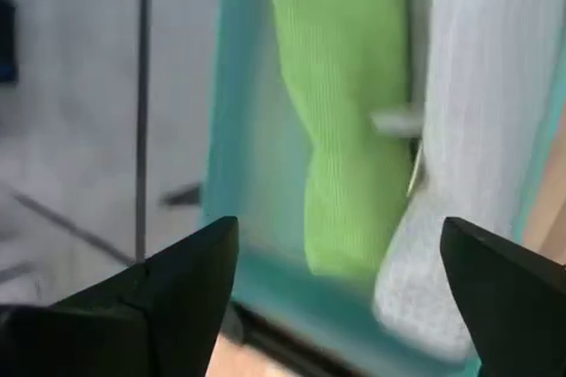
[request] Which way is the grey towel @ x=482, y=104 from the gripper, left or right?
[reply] Should be right.
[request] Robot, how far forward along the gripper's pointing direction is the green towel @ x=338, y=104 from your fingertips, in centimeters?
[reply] 12.1 centimeters forward.
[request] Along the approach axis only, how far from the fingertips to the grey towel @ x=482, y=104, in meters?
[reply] The grey towel @ x=482, y=104: 0.064 meters.
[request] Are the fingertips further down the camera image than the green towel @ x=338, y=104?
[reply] Yes.
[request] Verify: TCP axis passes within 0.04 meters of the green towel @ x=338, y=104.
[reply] yes
